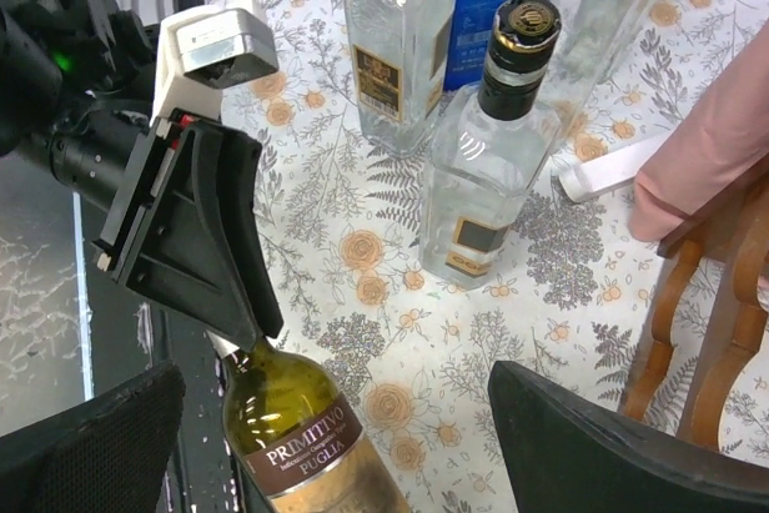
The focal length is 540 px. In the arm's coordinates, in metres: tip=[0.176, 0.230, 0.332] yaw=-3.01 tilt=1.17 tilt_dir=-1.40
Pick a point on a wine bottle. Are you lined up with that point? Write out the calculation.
Wine bottle: pixel (303, 449)
Spot straight below the gripper: (381, 436)
Offset right in the image ≈ -0.035 m
Offset up in the image ≈ -0.015 m
Image right, in the arm's axes = (cos(yaw), sin(yaw)) = (cos(-3.01), sin(-3.01)) = (-0.991, -0.131)
Image up, in the arm's axes = (-sin(yaw), cos(yaw)) = (0.131, -0.991)
Move = offset right · image right + offset up · image up = -0.035 · (-0.991, -0.131) + (-0.015) · (0.131, -0.991) = (0.033, 0.019) m
Target = tip + move = (0.176, 0.230) + (0.033, 0.019) = (0.209, 0.249) m
Length of the move = √(0.033² + 0.019²) = 0.038 m
Lined up (within 0.02 m)? 0.038 ≥ 0.02, so no
